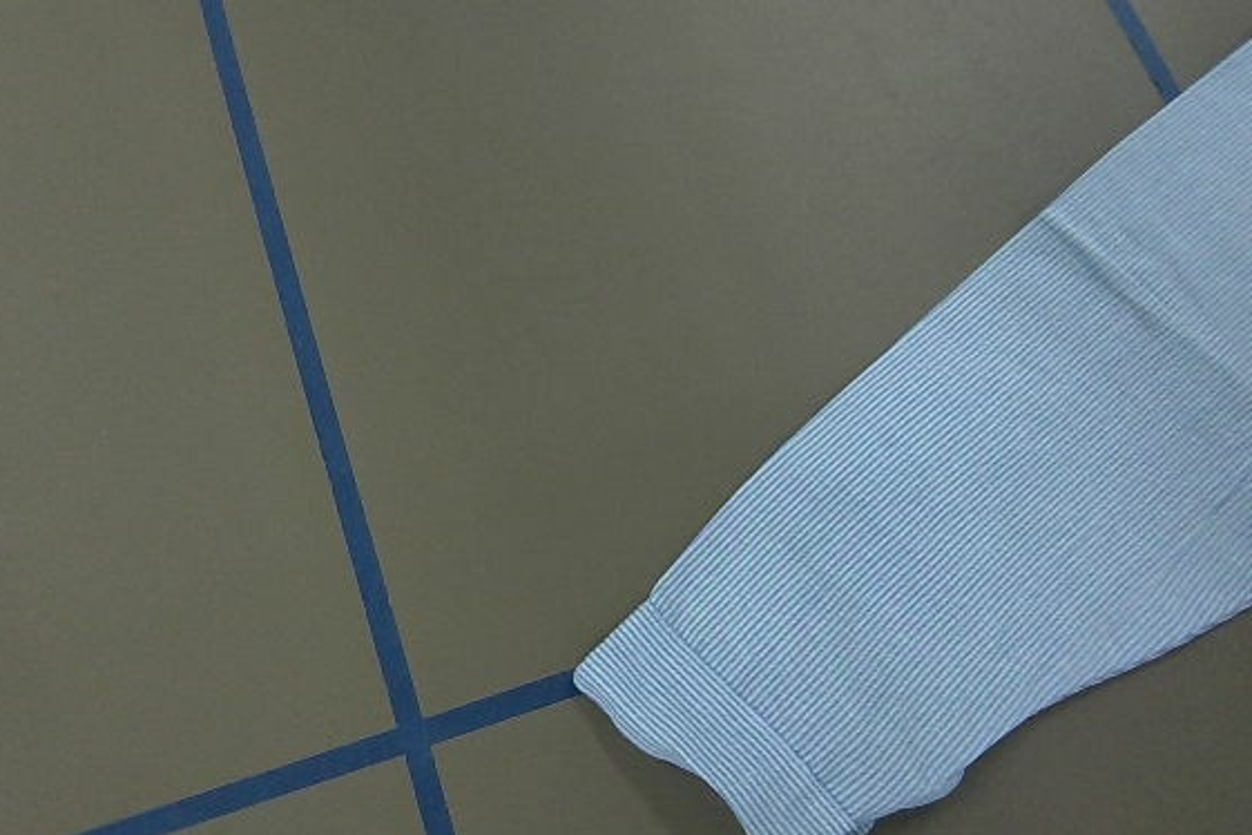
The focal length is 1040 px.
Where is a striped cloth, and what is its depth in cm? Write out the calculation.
Position in the image: (1012, 516)
Edges: (895, 344), (1168, 651)
Apparent span = √((1168 - 895)² + (651 - 344)²) = 411 px
Physical span ≈ 15.3 cm
Distance = focal length × physical span / apparent span = 1040 × 15.3 / 411 = 38.7 cm
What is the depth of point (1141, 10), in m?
0.48
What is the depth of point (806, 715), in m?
0.38
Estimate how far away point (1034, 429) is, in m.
0.41
